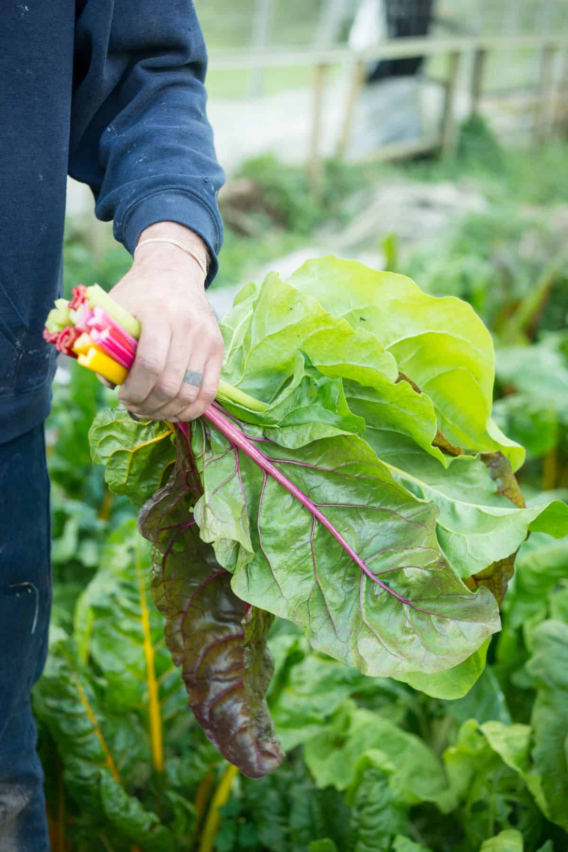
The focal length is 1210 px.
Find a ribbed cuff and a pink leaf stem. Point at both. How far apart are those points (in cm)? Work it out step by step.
Ribbed cuff: pixel (174, 213), depth ≈ 115.0 cm
Pink leaf stem: pixel (288, 486), depth ≈ 117.3 cm
Offset across the image ≈ 28.2 cm
Depth offset = 117.3 − 115.0 = 2.3 cm
Total distance = √(offset across the image² + depth offset²) = √(28.2² + 2.3²) = 28.3 cm
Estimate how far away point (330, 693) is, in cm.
163.8
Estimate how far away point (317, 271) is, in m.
1.252
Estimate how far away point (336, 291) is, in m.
1.242
